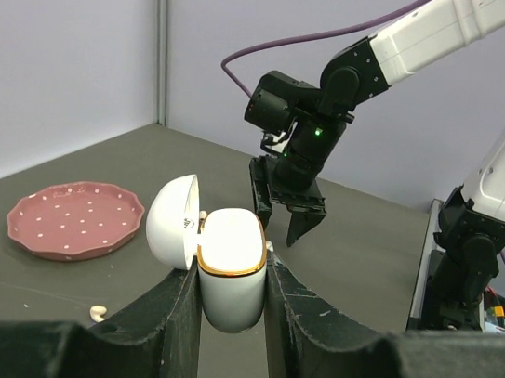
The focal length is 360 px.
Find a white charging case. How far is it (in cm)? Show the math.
Pixel: (229, 245)
Opposite edges: (165, 186), (262, 305)
Size in the image = √((262 - 165)² + (305 - 186)²) = 154 px
True size ≈ 5.1 cm
Distance from the camera = focal length · true size / size in the image = 360 · 5.1 / 154 = 11.9 cm
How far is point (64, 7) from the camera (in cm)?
68.0
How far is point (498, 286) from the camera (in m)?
0.557
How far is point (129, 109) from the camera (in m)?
0.926
